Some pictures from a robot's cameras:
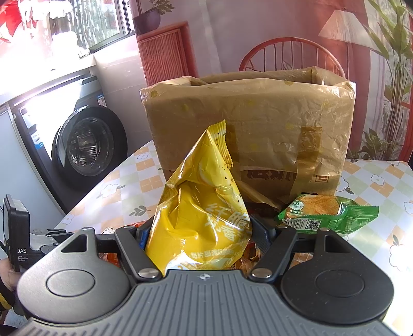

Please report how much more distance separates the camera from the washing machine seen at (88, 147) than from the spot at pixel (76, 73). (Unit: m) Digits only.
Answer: 0.340
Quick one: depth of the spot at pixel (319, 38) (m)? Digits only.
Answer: 0.434
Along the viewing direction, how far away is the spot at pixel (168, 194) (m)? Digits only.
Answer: 0.123
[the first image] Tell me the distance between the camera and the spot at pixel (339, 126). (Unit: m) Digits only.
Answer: 0.190
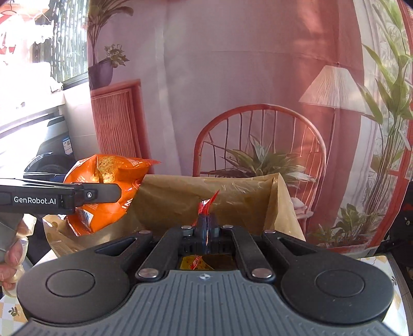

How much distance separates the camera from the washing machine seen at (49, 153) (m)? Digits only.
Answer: 0.713
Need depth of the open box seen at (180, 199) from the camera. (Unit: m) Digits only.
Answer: 0.318
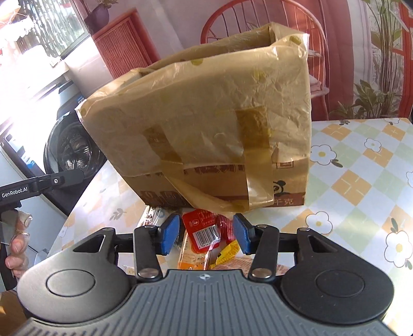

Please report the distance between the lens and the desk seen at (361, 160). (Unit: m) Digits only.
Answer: 0.263
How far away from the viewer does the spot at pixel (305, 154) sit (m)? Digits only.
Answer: 0.190
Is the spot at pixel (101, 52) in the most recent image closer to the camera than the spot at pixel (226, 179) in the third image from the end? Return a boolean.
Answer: false
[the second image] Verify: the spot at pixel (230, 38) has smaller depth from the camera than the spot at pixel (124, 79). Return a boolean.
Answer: true
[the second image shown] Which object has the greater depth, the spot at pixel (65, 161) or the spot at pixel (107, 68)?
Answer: spot at pixel (65, 161)
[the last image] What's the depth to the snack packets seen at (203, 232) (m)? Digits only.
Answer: 0.249
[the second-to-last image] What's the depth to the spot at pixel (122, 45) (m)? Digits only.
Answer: 0.428
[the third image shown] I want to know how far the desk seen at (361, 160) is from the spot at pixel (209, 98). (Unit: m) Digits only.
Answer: 0.298
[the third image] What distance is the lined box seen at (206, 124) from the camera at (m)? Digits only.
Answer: 0.190
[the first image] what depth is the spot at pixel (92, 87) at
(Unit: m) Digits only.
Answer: 0.927
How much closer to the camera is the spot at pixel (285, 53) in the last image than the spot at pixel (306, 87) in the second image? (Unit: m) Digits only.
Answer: 0.298
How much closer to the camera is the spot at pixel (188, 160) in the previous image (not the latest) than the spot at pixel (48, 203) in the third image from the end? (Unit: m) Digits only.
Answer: 0.150
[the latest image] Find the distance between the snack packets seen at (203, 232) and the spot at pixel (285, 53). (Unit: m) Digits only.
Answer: 0.227
